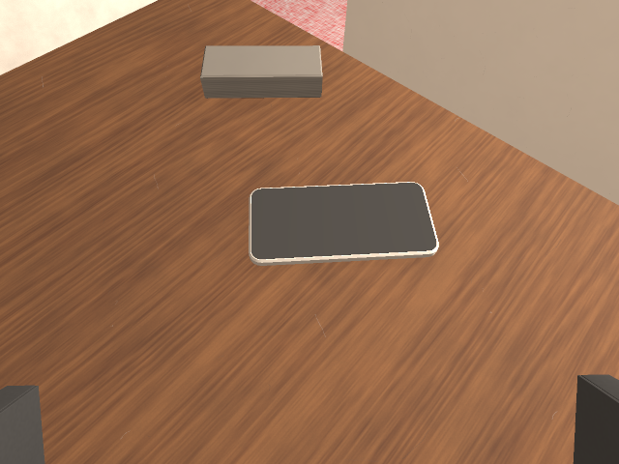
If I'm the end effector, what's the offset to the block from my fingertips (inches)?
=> left: 1.7 / up: 6.5 / forward: 13.5
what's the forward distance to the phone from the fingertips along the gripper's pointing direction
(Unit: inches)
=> 10.1
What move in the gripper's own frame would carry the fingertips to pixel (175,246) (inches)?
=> left: 4.1 / up: 0.2 / forward: 9.9
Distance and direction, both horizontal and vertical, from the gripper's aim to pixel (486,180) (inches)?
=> right: 6.3 / up: 2.3
